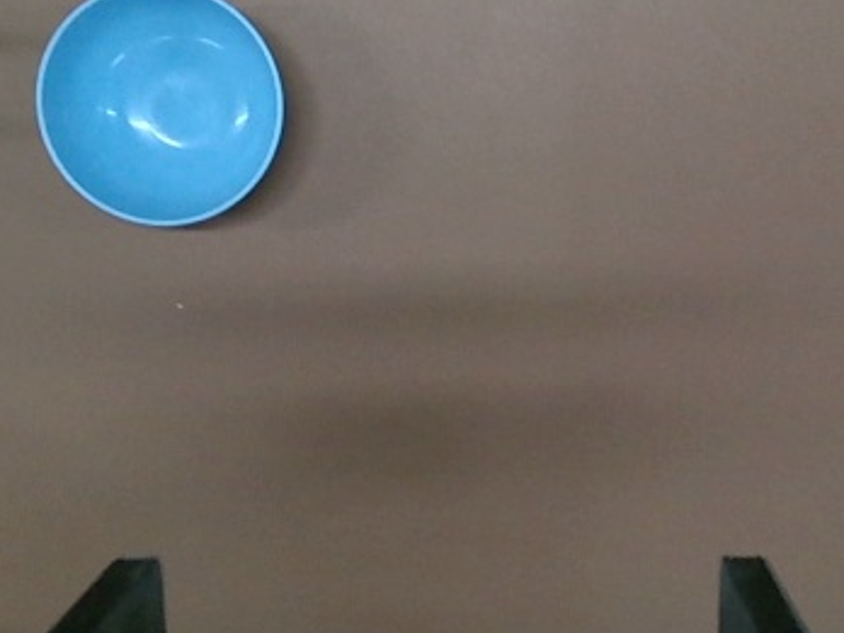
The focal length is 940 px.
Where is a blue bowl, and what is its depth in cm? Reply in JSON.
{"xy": [161, 83], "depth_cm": 55.9}
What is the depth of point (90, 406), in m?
0.592
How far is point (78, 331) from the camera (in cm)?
58.6
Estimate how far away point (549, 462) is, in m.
0.607
